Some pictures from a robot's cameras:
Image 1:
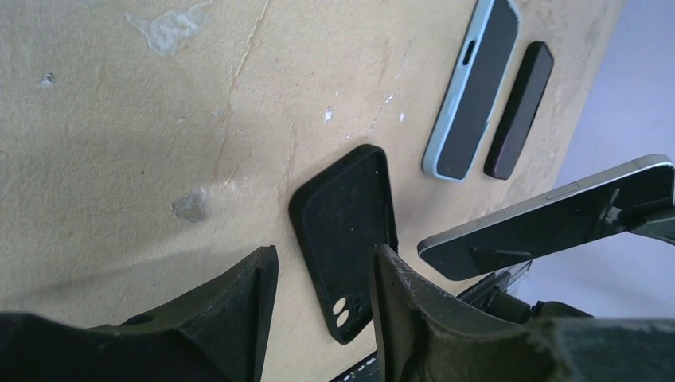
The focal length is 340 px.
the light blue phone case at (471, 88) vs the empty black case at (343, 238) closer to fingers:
empty black case
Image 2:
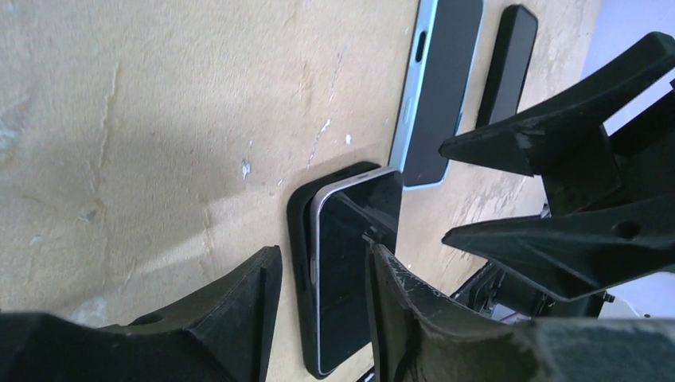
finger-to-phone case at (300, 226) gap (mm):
42
